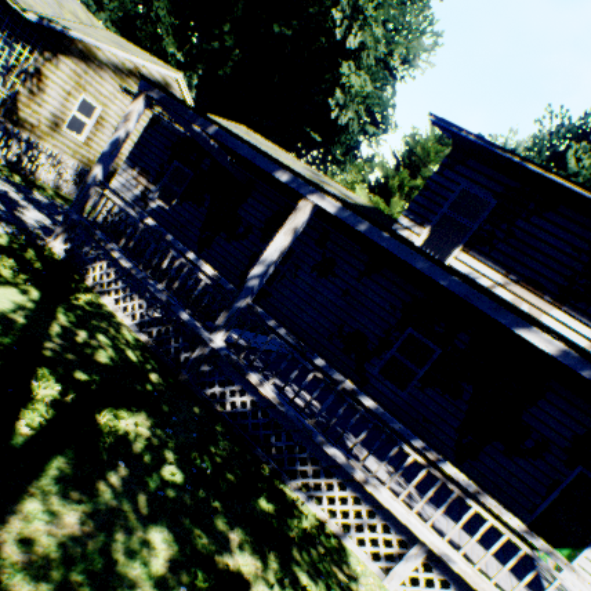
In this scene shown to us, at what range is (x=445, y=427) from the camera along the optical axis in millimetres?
11282

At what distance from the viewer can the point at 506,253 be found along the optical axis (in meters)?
11.7

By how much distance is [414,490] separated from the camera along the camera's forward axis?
838 centimetres

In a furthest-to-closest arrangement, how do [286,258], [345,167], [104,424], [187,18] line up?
1. [345,167]
2. [187,18]
3. [286,258]
4. [104,424]

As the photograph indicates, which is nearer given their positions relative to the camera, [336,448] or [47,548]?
[47,548]

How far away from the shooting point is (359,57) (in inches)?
1643

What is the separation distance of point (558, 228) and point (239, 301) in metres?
8.14

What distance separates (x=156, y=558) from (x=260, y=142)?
17.8 meters

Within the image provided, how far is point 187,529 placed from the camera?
475cm

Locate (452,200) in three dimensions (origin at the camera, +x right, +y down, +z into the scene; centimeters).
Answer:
(408, -242, 1237)

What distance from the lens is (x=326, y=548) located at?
6369 millimetres

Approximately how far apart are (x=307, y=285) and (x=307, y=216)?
17.1 ft

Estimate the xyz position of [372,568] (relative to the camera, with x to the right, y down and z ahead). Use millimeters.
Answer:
(1207, 4328, 6686)

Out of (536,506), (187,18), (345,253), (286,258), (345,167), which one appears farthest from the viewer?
(345,167)

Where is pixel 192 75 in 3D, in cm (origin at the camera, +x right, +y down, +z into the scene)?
(-1057, -2194, 4652)

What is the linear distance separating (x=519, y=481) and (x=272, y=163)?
30.1 ft

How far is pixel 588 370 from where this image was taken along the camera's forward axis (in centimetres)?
622

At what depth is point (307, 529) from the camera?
6.36 meters

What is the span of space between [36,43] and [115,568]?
1821 centimetres

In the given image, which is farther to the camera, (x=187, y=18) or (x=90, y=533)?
(x=187, y=18)

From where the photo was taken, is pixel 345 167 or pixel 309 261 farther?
pixel 345 167

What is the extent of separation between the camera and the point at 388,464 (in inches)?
348

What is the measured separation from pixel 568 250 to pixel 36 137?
717 inches
